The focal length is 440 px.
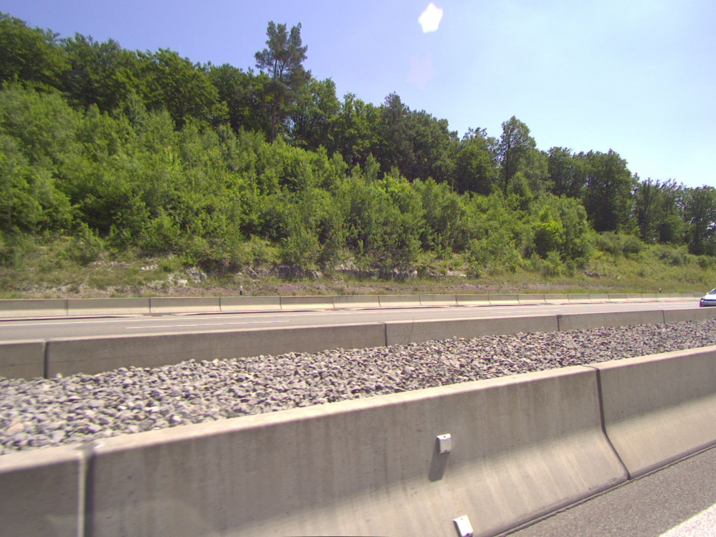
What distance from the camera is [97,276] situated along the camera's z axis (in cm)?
2487

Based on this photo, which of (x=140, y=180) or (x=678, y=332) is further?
(x=140, y=180)

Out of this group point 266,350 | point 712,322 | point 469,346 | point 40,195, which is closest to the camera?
point 266,350

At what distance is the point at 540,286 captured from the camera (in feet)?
149

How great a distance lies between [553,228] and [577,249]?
5.96 metres

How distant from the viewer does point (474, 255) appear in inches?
1852

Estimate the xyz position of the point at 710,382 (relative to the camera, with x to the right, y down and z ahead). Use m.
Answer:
(3.65, 1.14, 4.72)

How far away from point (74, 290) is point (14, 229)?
475 cm

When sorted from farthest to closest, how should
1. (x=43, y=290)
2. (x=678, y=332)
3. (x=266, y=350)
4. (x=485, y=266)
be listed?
(x=485, y=266), (x=43, y=290), (x=678, y=332), (x=266, y=350)

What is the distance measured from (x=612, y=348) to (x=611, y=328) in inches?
83.3

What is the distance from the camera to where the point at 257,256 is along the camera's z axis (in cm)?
3234

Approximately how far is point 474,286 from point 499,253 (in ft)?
35.7

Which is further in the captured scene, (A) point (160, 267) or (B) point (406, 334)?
(A) point (160, 267)

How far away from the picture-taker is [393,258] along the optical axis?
129 ft

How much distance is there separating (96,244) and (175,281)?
5.09 metres

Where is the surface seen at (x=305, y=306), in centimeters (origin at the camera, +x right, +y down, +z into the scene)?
(-307, 214, 2569)

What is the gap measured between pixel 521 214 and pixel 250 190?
38239 millimetres

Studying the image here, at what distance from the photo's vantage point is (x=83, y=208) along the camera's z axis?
99.2 ft

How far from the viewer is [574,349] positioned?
549 cm

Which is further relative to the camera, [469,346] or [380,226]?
[380,226]

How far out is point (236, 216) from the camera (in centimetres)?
3500

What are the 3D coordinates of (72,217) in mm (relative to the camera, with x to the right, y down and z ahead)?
(-19662, -3384, 29545)

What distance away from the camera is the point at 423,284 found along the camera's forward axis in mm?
37438
